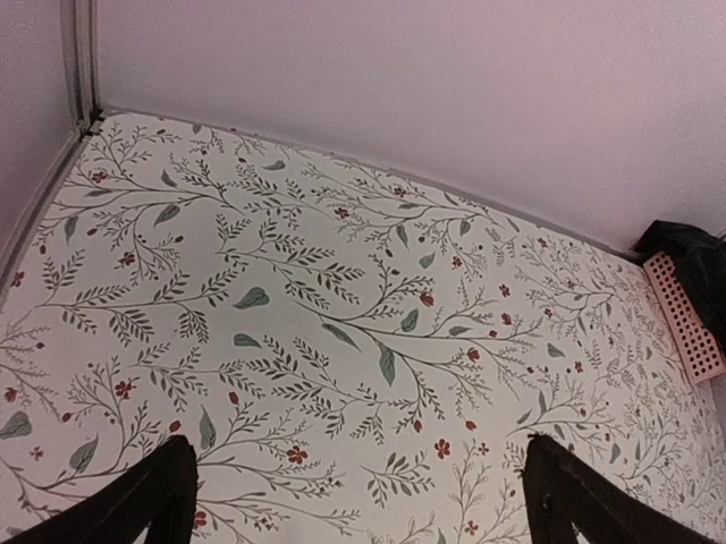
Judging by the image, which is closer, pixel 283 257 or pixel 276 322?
pixel 276 322

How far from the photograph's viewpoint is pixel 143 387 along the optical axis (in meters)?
0.247

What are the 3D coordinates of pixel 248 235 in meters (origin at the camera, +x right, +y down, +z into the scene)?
(-0.103, -0.030, 0.352)

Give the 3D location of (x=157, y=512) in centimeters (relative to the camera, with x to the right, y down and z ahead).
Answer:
(-4.9, 6.0, 7.2)

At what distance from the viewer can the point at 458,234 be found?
46.3 centimetres

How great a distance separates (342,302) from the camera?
13.83 inches

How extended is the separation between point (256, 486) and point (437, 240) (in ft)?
1.049

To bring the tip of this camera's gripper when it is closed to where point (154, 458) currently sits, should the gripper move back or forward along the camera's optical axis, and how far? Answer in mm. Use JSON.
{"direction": "back", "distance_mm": 17}

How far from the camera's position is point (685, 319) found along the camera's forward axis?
540 millimetres

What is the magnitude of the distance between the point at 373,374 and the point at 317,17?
1.129 feet

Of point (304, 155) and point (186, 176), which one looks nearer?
point (186, 176)

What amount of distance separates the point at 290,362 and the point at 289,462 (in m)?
0.082

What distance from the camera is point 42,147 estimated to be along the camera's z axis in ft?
1.002

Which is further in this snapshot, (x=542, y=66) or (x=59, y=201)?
(x=542, y=66)

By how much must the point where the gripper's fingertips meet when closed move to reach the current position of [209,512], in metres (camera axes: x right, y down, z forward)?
(-0.104, 0.119, 0.123)

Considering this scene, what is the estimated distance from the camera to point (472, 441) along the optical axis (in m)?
0.320

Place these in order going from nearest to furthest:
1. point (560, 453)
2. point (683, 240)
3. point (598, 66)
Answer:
point (560, 453) < point (598, 66) < point (683, 240)

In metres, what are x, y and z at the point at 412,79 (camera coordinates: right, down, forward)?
(0.058, -0.206, 0.390)

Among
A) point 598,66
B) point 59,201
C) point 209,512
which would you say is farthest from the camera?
point 598,66

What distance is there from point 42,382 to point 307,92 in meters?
0.386

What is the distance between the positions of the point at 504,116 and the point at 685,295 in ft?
1.664

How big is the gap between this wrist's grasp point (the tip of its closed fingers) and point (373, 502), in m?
0.213

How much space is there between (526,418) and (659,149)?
444 millimetres

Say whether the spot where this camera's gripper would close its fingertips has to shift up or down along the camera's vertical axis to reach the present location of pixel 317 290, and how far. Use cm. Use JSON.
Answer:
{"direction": "up", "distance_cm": 3.0}

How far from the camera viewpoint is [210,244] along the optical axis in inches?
13.07

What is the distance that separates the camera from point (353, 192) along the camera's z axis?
43.4cm

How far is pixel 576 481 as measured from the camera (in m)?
0.066
